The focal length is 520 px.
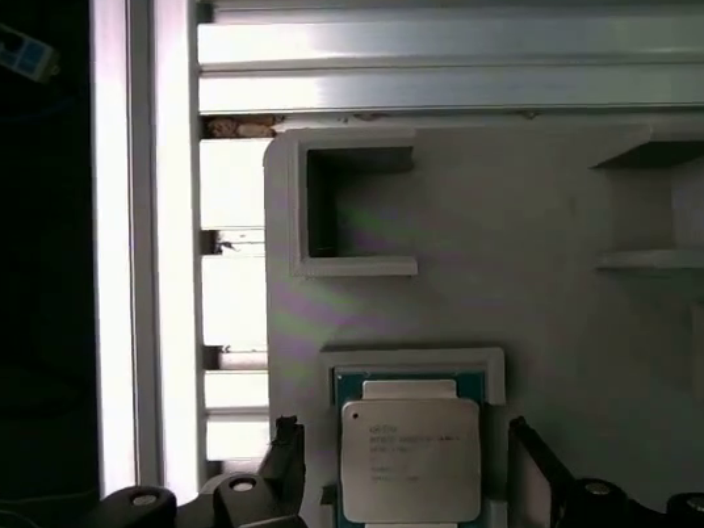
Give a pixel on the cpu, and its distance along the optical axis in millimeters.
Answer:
[410,468], 158 millimeters

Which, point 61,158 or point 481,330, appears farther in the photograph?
point 61,158

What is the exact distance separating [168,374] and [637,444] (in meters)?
0.161

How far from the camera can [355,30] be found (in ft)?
0.586

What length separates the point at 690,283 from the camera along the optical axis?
0.545ft

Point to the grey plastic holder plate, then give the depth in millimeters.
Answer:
[548, 330], 169 millimeters

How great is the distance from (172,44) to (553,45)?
0.132 metres

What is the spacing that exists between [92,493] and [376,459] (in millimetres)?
1099

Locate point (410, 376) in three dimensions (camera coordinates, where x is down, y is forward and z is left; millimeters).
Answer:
(35, 161, -18)

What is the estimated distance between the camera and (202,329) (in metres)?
0.184

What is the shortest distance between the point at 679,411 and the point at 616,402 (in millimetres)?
21

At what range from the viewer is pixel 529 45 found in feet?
0.575

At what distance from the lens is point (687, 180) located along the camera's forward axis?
158 millimetres

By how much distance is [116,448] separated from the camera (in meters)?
0.183

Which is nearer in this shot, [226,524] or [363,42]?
[226,524]

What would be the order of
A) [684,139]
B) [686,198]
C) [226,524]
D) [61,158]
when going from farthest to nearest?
[61,158] > [686,198] > [684,139] > [226,524]

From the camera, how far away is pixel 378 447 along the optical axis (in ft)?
0.520

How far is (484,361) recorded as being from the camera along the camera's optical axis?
15.9cm

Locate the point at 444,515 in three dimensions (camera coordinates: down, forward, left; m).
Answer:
(0.078, 0.159, -0.029)
